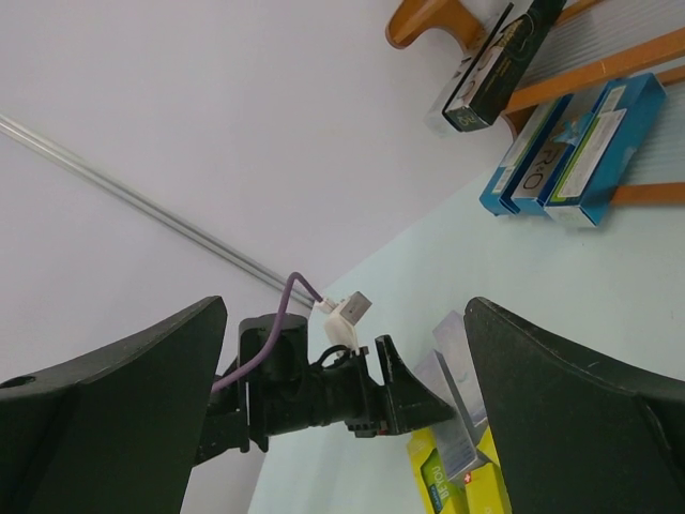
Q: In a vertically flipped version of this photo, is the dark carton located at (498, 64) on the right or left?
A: Right
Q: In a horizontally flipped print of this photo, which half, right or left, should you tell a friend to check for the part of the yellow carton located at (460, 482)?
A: Left
